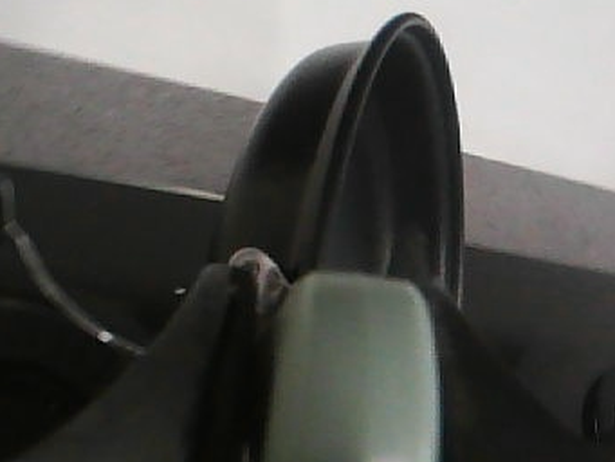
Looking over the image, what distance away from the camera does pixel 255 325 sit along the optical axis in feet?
0.38

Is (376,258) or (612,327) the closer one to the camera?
(376,258)

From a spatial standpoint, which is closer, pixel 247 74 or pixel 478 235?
pixel 247 74

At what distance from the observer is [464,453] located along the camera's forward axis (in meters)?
0.08

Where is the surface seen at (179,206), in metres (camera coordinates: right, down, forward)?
(-0.072, -0.014, 0.498)

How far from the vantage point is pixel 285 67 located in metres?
0.57

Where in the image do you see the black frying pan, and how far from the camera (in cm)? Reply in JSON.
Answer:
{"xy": [372, 147], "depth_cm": 26.0}

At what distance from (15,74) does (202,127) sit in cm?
11.6

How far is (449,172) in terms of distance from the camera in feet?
0.92

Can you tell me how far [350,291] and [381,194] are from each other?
17.0 cm

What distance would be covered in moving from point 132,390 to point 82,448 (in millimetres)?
13

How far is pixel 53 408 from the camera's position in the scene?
0.36m

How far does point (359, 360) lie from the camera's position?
0.09 meters

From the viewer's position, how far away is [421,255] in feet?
0.93

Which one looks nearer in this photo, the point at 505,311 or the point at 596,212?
the point at 505,311

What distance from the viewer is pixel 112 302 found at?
431 mm

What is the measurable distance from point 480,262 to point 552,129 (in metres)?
0.14

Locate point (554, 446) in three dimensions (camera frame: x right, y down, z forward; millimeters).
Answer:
(22, 19, 83)
